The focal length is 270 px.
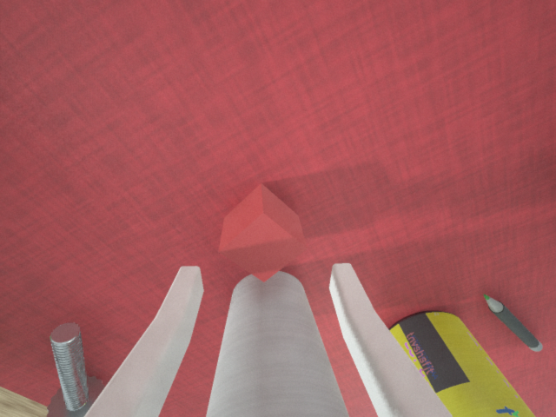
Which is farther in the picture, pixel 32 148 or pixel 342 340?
pixel 342 340

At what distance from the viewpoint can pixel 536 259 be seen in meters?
0.203

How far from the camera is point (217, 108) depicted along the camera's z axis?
0.129m

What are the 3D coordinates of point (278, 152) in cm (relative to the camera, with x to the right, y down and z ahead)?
(0.0, -3.0, 14.3)

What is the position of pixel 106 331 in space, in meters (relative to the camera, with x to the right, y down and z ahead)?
(-0.132, 0.094, 0.204)

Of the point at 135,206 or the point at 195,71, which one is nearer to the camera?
the point at 195,71

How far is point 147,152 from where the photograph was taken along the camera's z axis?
13.7cm

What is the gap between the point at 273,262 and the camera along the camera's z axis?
0.140 meters

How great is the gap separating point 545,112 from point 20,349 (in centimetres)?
38.6

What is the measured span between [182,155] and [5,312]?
178 millimetres

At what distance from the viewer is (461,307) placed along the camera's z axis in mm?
227

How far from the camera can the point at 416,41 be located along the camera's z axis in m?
0.121

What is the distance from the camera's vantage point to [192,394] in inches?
10.33

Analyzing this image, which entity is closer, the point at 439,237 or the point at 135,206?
the point at 135,206

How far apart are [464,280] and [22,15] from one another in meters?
0.299

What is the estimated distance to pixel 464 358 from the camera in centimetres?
18.6

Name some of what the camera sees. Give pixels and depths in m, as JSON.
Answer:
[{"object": "cup", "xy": [273, 355], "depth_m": 0.128}, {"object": "pen", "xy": [513, 323], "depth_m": 0.226}, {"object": "can", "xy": [457, 366], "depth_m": 0.182}, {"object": "bolt", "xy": [71, 374], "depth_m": 0.187}, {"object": "cube", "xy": [261, 234], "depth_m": 0.130}]

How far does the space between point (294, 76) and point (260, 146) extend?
3.7cm
